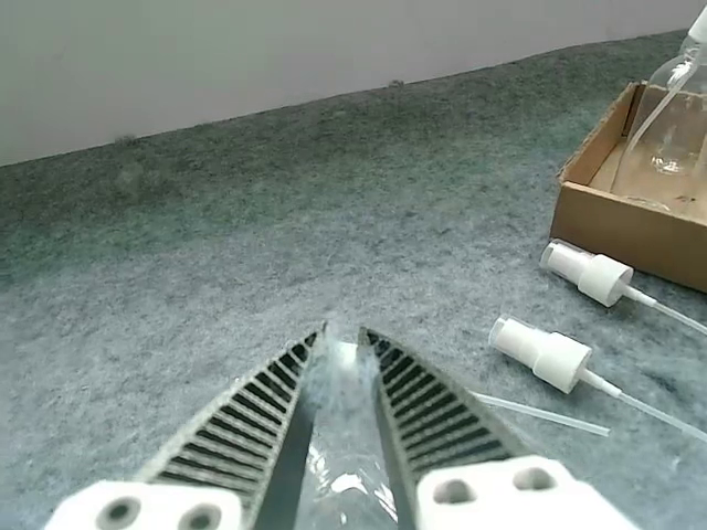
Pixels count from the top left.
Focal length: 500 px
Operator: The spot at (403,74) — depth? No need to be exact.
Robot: Roughly 46 cm.
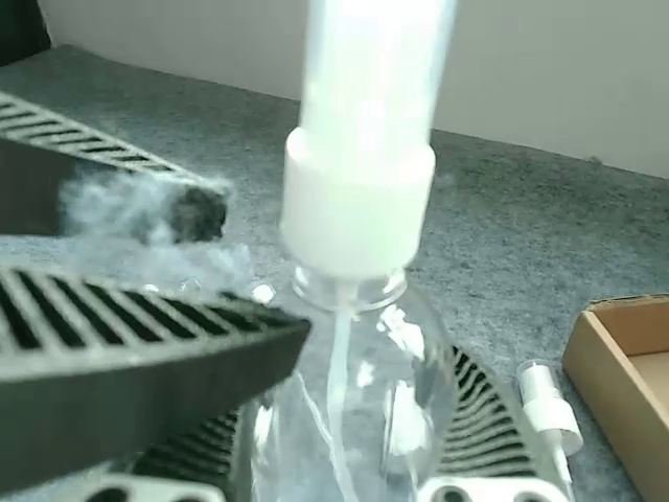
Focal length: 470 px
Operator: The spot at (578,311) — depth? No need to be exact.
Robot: Roughly 28 cm.
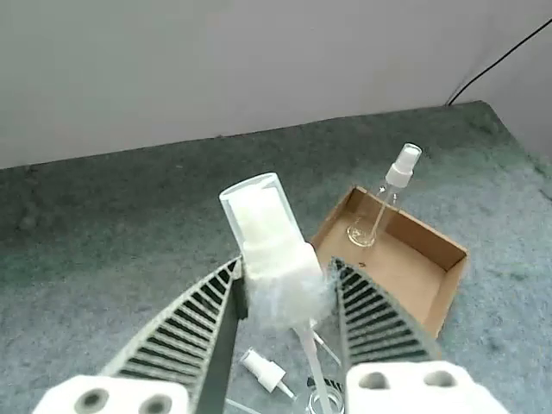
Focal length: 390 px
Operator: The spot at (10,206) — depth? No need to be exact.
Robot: Roughly 43 cm.
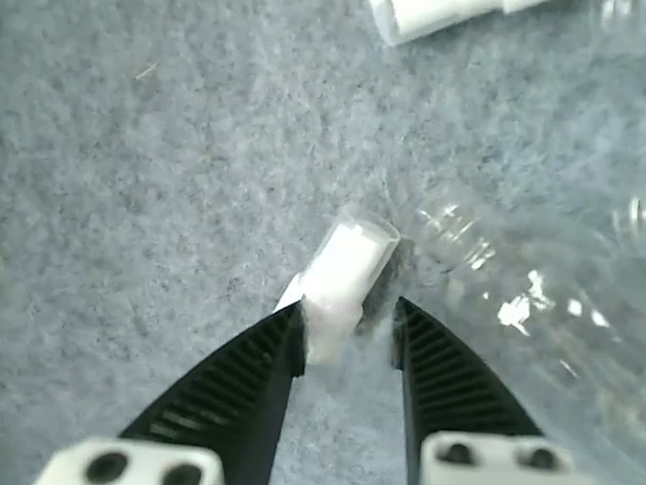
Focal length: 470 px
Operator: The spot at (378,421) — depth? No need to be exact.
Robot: Roughly 16 cm.
